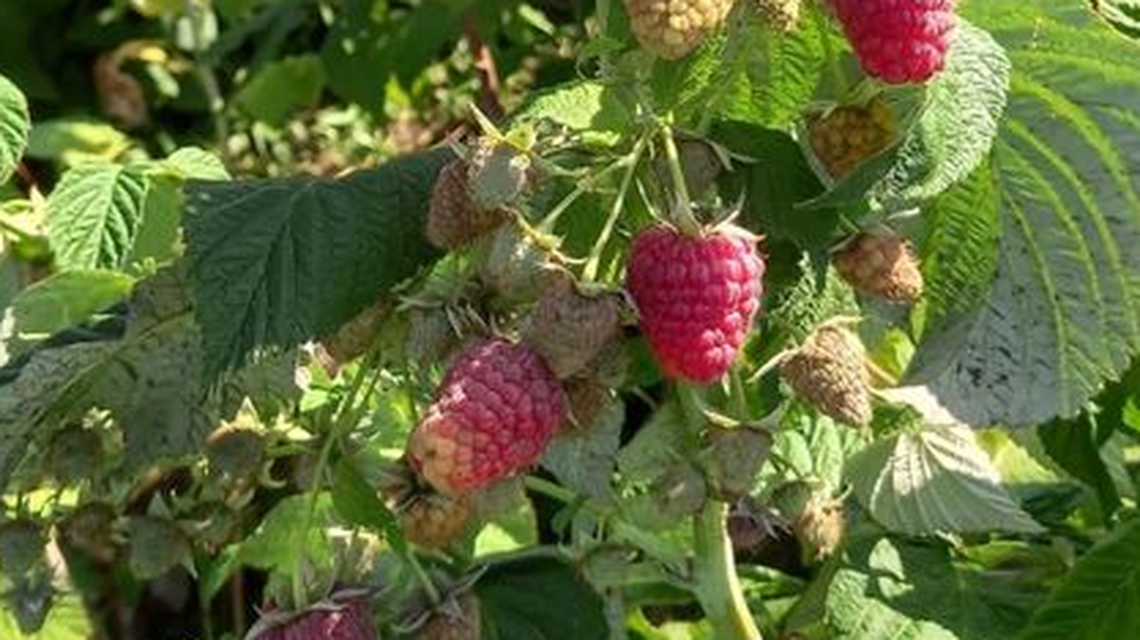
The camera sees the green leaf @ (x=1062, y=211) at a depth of four hundred thirty-five millimetres.
